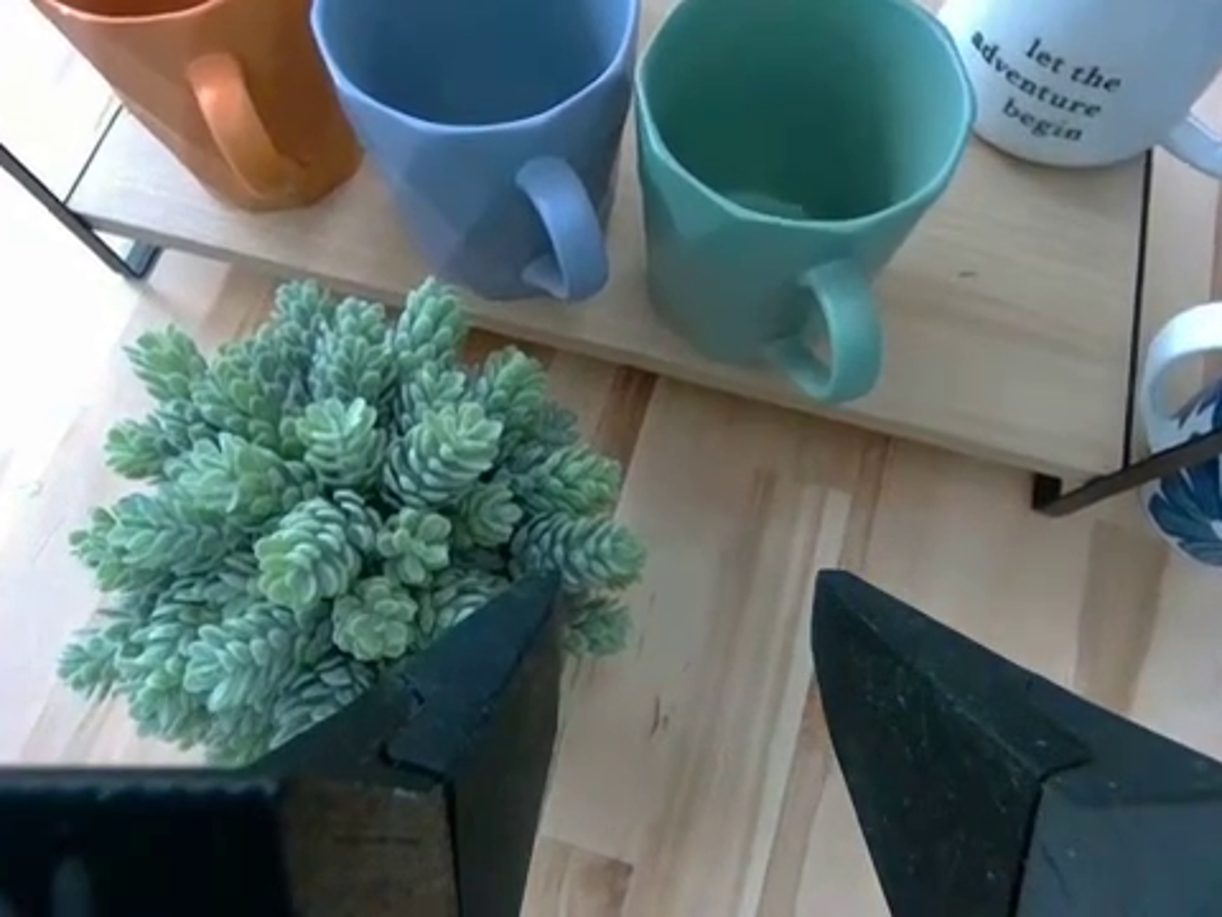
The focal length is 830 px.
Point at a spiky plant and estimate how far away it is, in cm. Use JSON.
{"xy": [378, 480], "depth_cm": 19.5}
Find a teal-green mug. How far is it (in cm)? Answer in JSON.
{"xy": [803, 100], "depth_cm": 26.4}
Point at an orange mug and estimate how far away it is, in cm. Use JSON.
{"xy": [207, 64], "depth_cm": 22.9}
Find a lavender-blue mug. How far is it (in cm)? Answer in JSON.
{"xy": [479, 85], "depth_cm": 28.9}
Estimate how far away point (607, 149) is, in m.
0.243
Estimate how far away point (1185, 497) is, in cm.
29.5
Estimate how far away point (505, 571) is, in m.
0.211
